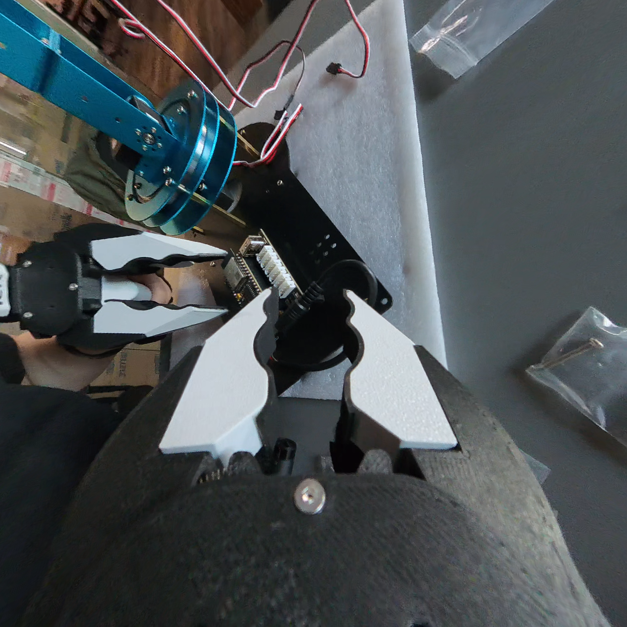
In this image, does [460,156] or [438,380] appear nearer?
[438,380]

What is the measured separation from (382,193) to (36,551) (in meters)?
0.351

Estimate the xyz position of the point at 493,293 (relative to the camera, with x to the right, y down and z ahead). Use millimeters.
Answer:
(94, -11, 137)

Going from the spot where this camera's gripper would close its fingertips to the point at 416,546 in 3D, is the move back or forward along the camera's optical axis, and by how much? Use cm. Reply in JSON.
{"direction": "back", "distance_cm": 10.9}

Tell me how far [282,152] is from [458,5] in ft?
0.494

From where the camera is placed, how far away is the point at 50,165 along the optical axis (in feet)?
6.756

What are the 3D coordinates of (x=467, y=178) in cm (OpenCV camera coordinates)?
(9.0, -7.9, 15.4)

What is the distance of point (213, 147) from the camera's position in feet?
0.625

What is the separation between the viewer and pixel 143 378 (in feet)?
6.842

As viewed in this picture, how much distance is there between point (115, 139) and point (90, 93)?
0.025 m

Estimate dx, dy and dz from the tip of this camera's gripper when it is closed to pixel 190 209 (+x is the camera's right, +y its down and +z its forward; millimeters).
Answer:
(-99, -72, 62)

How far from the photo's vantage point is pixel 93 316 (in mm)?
202

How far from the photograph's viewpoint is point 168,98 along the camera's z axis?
225 millimetres

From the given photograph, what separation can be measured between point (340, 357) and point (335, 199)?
12.0 centimetres

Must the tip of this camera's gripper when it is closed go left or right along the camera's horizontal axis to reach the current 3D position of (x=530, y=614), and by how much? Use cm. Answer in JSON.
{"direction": "right", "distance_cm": 3.3}

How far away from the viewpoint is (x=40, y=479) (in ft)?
0.796

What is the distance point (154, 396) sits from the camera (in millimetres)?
75

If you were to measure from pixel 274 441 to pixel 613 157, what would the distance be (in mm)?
243

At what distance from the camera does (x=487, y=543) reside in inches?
1.74

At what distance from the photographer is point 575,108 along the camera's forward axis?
131 mm

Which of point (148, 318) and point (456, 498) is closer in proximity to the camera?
point (456, 498)

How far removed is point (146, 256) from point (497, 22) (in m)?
0.275

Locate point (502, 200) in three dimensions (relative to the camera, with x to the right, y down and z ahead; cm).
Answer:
(10.2, -6.1, 14.2)

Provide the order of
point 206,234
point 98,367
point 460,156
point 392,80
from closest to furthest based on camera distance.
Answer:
point 460,156 → point 392,80 → point 206,234 → point 98,367

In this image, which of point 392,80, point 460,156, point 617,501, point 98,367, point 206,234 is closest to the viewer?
point 617,501

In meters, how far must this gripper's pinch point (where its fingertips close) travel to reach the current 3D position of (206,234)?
0.188

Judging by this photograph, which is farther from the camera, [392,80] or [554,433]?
[392,80]
